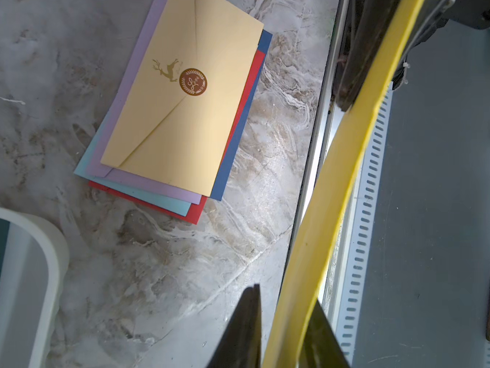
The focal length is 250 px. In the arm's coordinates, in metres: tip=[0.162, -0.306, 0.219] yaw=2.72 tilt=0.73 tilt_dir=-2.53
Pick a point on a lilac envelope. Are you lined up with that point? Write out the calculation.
Lilac envelope: pixel (97, 169)
Spot straight below the gripper: (204, 231)
Offset right in the picture ≈ -0.104 m
Offset up in the picture ≈ 0.063 m
Picture right, in the arm's axes = (cos(yaw), sin(yaw)) = (cos(2.72), sin(2.72)) = (-0.912, 0.409)
Picture up, in the arm's axes = (-sin(yaw), cos(yaw)) = (-0.409, -0.912)
Move = offset right × picture right + offset up × picture up = -0.104 × (-0.912, 0.409) + 0.063 × (-0.409, -0.912) = (0.069, -0.100) m
New position = tip + move = (0.162, -0.306) + (0.069, -0.100) = (0.231, -0.406) m
Length of the move = √(0.069² + (-0.100)²) = 0.121 m
Lined up (within 0.02 m)? 0.121 ≥ 0.02, so no
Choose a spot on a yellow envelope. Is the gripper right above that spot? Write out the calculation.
Yellow envelope: pixel (168, 138)
Spot straight below the gripper: (204, 231)
Offset right in the picture ≈ -0.042 m
Offset up in the picture ≈ 0.096 m
Picture right, in the arm's axes = (cos(yaw), sin(yaw)) = (cos(2.72), sin(2.72)) = (-0.912, 0.409)
Picture up, in the arm's axes = (-sin(yaw), cos(yaw)) = (-0.409, -0.912)
Move = offset right × picture right + offset up × picture up = -0.042 × (-0.912, 0.409) + 0.096 × (-0.409, -0.912) = (-0.001, -0.105) m
New position = tip + move = (0.162, -0.306) + (-0.001, -0.105) = (0.161, -0.411) m
Length of the move = √((-0.001)² + (-0.105)²) = 0.105 m
Lined up (within 0.02 m)? 0.105 ≥ 0.02, so no
